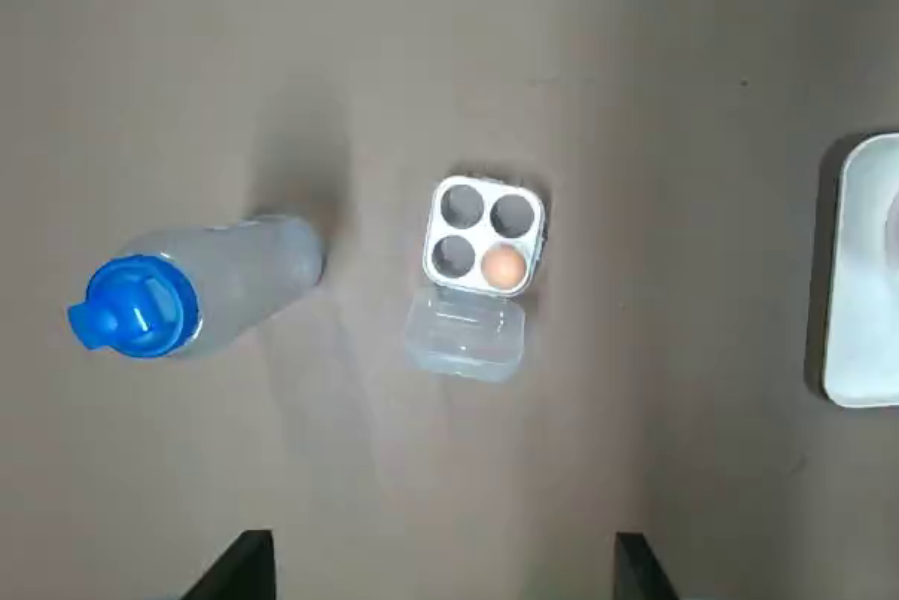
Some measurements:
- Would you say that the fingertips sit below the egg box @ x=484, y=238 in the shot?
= yes
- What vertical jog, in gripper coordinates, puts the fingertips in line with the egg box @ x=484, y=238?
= 4.3 in up
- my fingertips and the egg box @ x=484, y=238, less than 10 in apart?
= no
